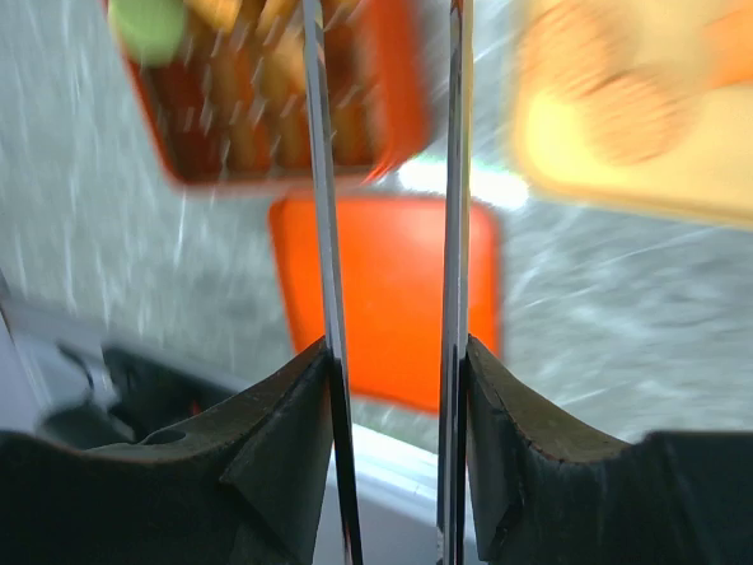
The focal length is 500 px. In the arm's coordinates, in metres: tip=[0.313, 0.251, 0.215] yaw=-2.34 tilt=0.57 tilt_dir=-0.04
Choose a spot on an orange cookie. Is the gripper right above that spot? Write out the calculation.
Orange cookie: pixel (637, 112)
Going straight down, the gripper lands at: (537, 184)
Error right in the image ≈ 0.051 m
Error up in the image ≈ 0.047 m
Image right, in the arm's axes = (cos(yaw), sin(yaw)) = (cos(-2.34), sin(-2.34)) = (-0.696, -0.718)
Image up, in the arm's axes = (-sin(yaw), cos(yaw)) = (0.718, -0.696)
Move = error right × image right + error up × image up = 0.051 × (-0.696, -0.718) + 0.047 × (0.718, -0.696) = (-0.002, -0.069) m
New position = tip + move = (0.313, 0.251) + (-0.002, -0.069) = (0.311, 0.182) m
Length of the move = √((-0.002)² + (-0.069)²) = 0.069 m
Lined up (within 0.02 m)? 0.069 ≥ 0.02, so no
